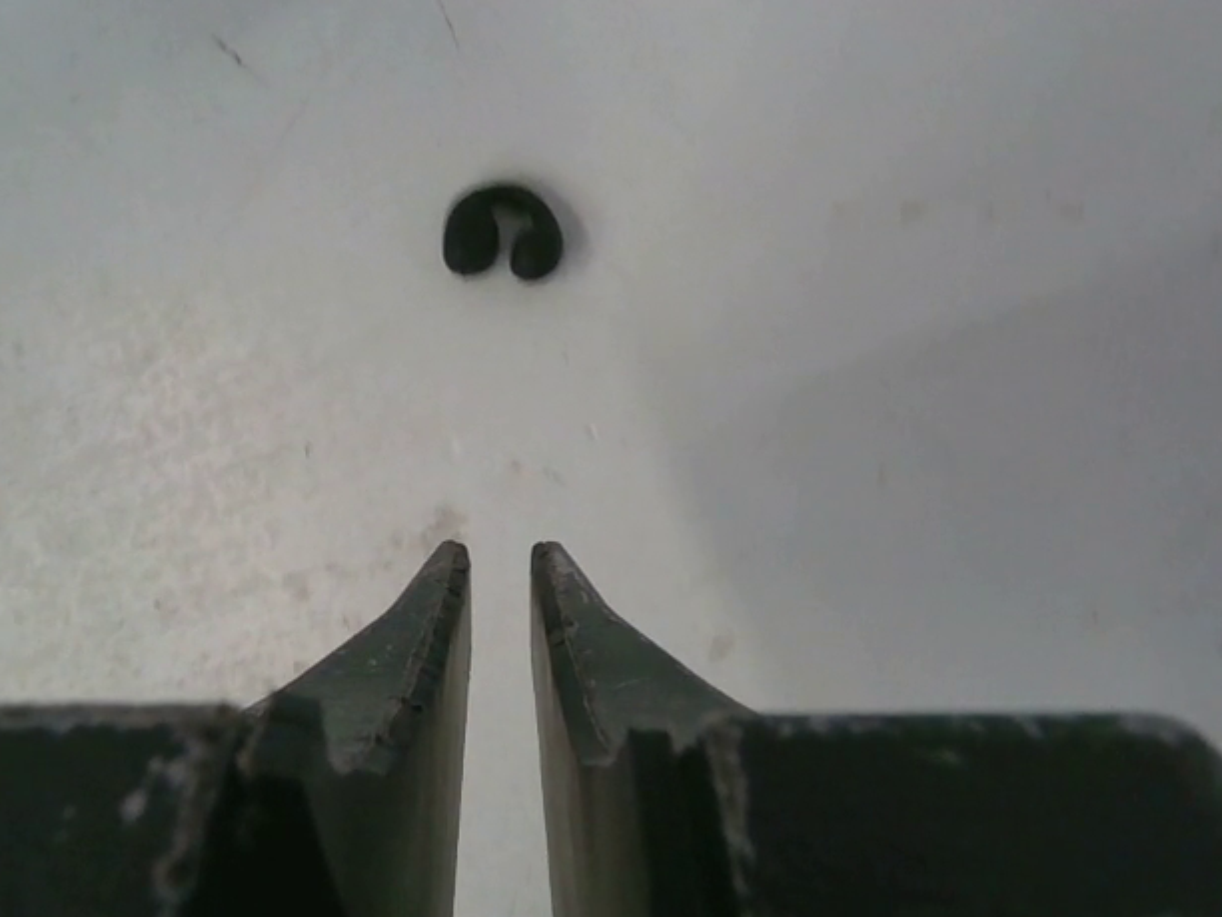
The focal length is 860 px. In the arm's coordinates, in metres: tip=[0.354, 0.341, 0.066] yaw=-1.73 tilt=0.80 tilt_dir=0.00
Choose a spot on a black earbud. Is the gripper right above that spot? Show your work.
Black earbud: at (472, 220)
Where the gripper would land: (538, 508)
Error right in the picture ≈ -0.012 m
Error up in the picture ≈ 0.065 m
Picture right, in the arm's axes = (cos(yaw), sin(yaw)) = (cos(-1.73), sin(-1.73)) = (-0.159, -0.987)
Picture up, in the arm's axes = (-sin(yaw), cos(yaw)) = (0.987, -0.159)
Move = error right × picture right + error up × picture up = -0.012 × (-0.159, -0.987) + 0.065 × (0.987, -0.159) = (0.066, 0.002) m
Goal = tip + move = (0.354, 0.341) + (0.066, 0.002) = (0.420, 0.343) m
Distance to move = √(0.066² + 0.002²) = 0.066 m
Lined up (within 0.02 m)? 0.066 ≥ 0.02, so no
